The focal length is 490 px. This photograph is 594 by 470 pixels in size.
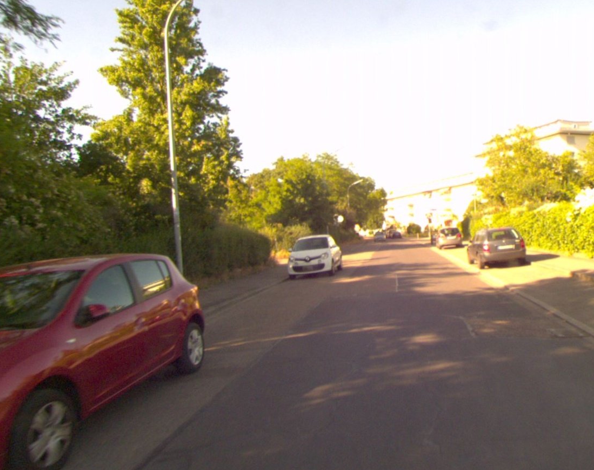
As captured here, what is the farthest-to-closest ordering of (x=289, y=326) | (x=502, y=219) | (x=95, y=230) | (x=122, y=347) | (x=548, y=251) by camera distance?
(x=502, y=219) → (x=548, y=251) → (x=95, y=230) → (x=289, y=326) → (x=122, y=347)

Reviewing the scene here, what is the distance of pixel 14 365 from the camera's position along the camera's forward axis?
12.6ft

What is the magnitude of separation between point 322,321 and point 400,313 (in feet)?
5.05

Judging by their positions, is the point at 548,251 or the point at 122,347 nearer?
the point at 122,347

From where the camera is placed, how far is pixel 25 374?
384 cm

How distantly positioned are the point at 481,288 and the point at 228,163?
24466 mm

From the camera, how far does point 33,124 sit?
49.5ft

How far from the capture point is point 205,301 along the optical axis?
13916mm

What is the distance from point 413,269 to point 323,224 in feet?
72.2

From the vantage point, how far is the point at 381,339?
7.43m

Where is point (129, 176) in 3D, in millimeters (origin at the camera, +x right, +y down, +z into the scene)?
(-4472, -1631, 15238)

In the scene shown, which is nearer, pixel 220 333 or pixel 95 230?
pixel 220 333

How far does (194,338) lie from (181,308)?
22.6 inches

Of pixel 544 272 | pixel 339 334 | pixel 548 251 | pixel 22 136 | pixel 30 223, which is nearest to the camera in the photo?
pixel 339 334

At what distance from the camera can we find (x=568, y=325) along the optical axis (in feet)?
24.6

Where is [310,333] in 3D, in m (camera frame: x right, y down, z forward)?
(0.33, 1.68, 8.54)

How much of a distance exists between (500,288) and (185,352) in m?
9.31

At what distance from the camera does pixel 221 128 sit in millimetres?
40808

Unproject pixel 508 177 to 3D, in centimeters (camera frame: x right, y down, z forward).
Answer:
(2580, -692, 5548)

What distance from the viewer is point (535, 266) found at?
15653mm

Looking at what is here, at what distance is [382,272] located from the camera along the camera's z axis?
1857 cm

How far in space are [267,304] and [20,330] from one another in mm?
7879

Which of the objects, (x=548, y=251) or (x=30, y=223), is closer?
(x=30, y=223)
